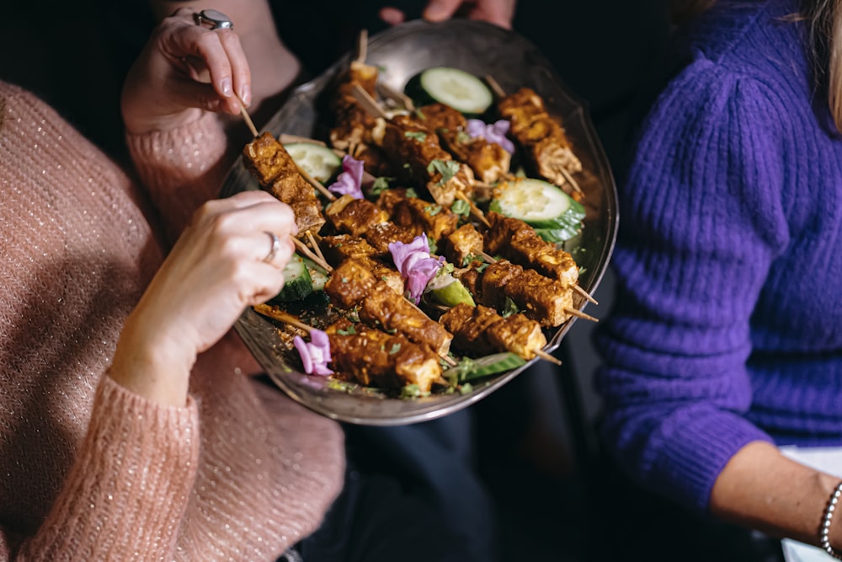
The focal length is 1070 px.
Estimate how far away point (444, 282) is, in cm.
84.6
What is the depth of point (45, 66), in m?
1.281
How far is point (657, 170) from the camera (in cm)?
91.5
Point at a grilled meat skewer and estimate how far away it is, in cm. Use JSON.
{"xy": [284, 180], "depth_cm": 87.6}
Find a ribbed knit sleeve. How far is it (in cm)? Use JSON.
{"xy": [694, 281], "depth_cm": 92.5}
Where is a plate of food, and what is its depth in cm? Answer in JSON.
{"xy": [427, 222], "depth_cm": 88.7}
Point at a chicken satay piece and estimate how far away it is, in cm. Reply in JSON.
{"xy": [381, 357], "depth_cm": 78.5}
